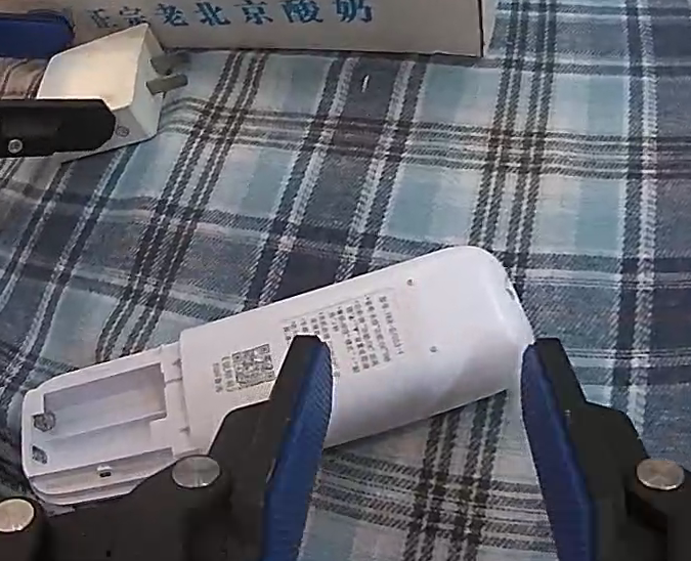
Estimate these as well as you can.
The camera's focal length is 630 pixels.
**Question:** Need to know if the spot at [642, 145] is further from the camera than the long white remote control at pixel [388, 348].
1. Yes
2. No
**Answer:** 1

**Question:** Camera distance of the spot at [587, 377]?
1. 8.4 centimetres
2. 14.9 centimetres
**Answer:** 2

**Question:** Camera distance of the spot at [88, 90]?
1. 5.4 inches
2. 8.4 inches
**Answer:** 2

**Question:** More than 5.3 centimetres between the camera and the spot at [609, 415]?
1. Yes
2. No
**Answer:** 1

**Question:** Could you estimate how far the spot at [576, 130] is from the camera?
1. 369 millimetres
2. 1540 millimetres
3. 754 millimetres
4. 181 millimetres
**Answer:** 4

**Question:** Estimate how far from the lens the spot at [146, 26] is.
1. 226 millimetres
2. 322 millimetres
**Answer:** 1

